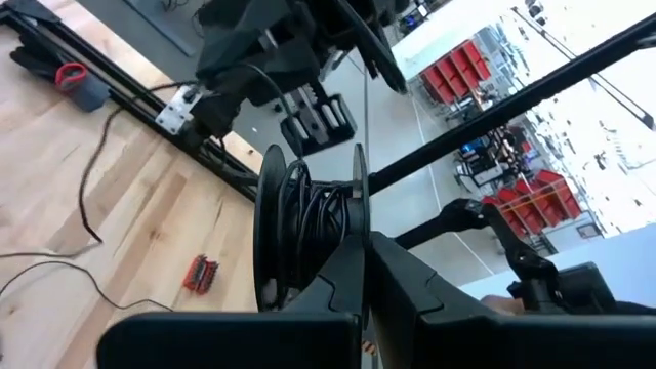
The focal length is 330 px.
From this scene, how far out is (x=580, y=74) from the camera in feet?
1.871

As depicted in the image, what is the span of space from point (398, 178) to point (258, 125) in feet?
6.101

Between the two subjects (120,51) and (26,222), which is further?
(120,51)

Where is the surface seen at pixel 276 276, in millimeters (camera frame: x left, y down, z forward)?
(20, 33, 124)

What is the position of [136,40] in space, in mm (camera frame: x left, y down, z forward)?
(1098, -834, 1866)

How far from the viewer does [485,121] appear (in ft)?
2.136

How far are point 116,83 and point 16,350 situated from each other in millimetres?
504

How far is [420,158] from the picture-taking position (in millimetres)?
730

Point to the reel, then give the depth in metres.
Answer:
[306,221], 0.121 metres

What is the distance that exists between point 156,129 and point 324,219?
0.721 m

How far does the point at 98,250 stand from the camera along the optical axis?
527 mm

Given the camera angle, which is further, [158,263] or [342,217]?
[158,263]

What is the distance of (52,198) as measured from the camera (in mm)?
512

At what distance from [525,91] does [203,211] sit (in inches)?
27.07

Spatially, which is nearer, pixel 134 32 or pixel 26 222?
pixel 26 222

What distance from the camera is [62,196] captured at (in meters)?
0.524

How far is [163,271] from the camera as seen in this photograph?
594 millimetres

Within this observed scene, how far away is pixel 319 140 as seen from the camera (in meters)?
0.268
